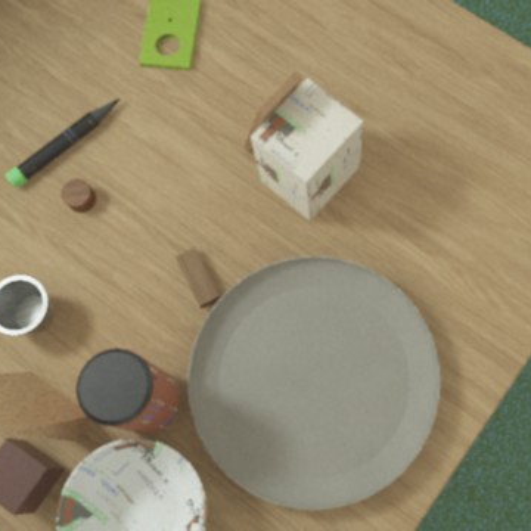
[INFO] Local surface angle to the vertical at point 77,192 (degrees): 90
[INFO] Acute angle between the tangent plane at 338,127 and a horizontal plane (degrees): 0
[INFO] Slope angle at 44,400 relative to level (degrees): 78
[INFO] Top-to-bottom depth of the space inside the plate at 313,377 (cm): 1.9
